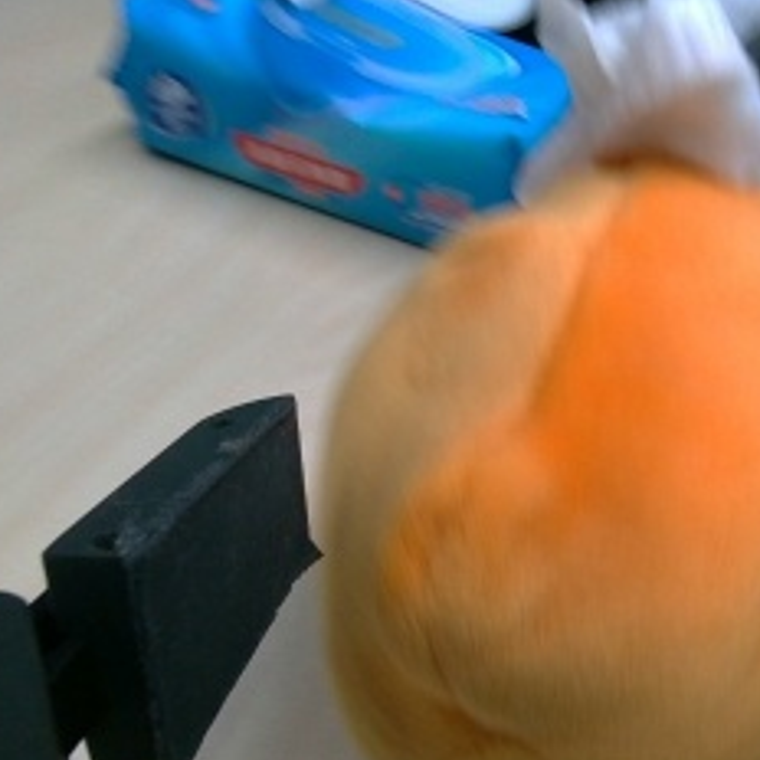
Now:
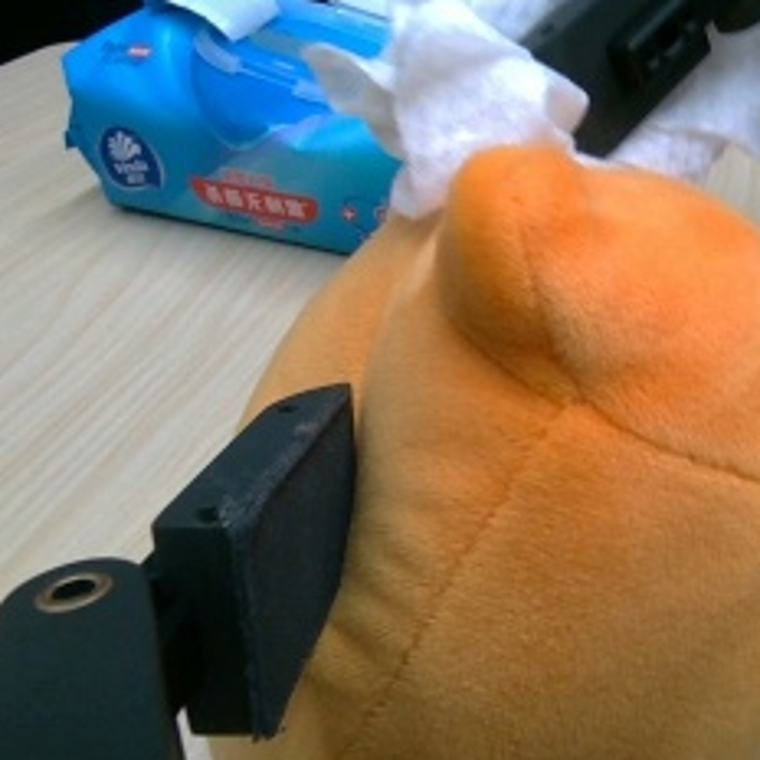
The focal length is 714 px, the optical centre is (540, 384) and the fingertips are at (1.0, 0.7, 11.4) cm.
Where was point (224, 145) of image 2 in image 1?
[283, 109]
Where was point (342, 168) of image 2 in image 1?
[396, 149]
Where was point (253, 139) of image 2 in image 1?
[317, 108]
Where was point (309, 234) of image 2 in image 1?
[348, 206]
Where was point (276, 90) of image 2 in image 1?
[338, 63]
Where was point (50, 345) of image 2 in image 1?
[83, 277]
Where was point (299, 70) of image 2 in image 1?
[362, 49]
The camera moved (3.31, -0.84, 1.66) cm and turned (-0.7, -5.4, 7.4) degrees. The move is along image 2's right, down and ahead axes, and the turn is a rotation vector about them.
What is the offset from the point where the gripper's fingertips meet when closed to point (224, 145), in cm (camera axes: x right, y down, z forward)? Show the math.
In image 1: (283, 109)
Lens distortion: small
Corrected for the turn = (283, 109) rotated by (0.7, 5.4, -7.4) degrees = (323, 138)
Disparity in x = 323 − 224 = 99 px
Pixels from centre = 323 − 540 = -217 px
Depth = (focal length × move right − pixels from centre × move ahead) / disparity = (714 × 3.31 − (-217) × 1.66) / 99 = (2363.34 − (-360.22)) / 99 = 2723.56 / 99 = 27.5 cm
Right of the camera ≈ -12.3 cm
Down from the camera ≈ -9.3 cm
Offset = (right, down, depth) − fingertips = (-12.3, -9.3, 27.5) − (1.0, 0.7, 11.4) = (-13.3, -10.0, 16.1) cm
Between the fingers? no
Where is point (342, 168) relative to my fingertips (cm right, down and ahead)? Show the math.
In image 1: (396, 149)
Lens distortion: small
Corrected for the turn = (396, 149) rotated by (0.7, 5.4, -7.4) degrees = (435, 159)
Disparity in x = 435 − 342 = 93 px
Pixels from centre = 435 − 540 = -105 px
Depth = (focal length × move right − pixels from centre × move ahead) / disparity = (714 × 3.31 − (-105) × 1.66) / 93 = (2363.34 − (-174.3)) / 93 = 2537.64 / 93 = 27.3 cm
Right of the camera = (x − centre x) × depth / focal length = (342 − 540) × 27.3 / 714 = -7.6 cm
Down from the camera = (y − centre y) × depth / focal length = (168 − 384) × 27.3 / 714 = -8.3 cm
Offset = (right, down, depth) − fingertips = (-7.6, -8.3, 27.3) − (1.0, 0.7, 11.4) = (-8.6, -9.0, 15.9) cm
Between the fingers? no
